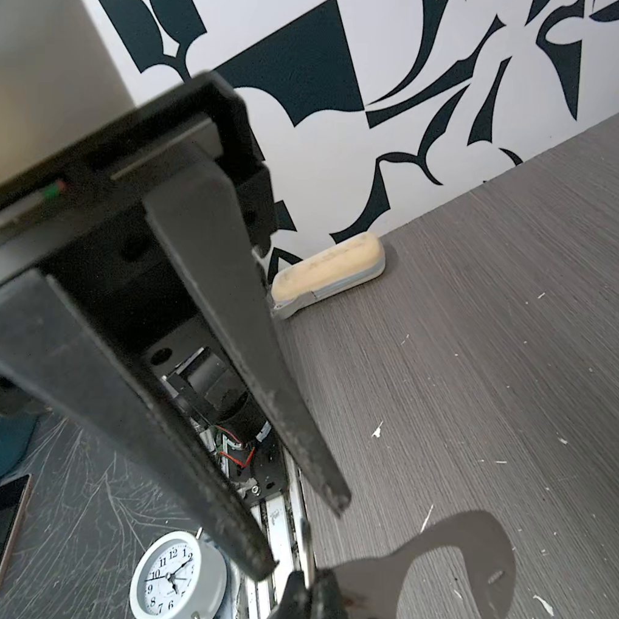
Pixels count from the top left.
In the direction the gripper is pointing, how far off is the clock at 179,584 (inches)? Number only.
7.8
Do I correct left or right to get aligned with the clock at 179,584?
left
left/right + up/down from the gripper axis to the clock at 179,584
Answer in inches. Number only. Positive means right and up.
[-4.8, -10.8]
